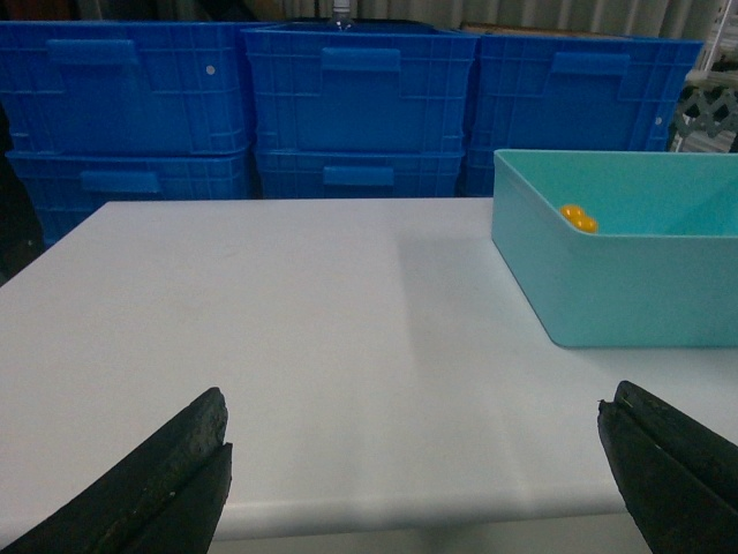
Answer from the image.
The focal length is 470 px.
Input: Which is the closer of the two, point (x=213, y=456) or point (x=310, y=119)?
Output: Point (x=213, y=456).
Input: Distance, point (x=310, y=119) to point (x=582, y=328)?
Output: 469 mm.
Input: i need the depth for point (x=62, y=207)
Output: 659 mm.
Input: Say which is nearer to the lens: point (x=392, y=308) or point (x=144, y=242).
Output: Point (x=392, y=308).
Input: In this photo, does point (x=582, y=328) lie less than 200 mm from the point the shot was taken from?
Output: No.
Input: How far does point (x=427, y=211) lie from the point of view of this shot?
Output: 620 mm.
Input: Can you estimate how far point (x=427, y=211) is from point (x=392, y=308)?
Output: 241 mm.
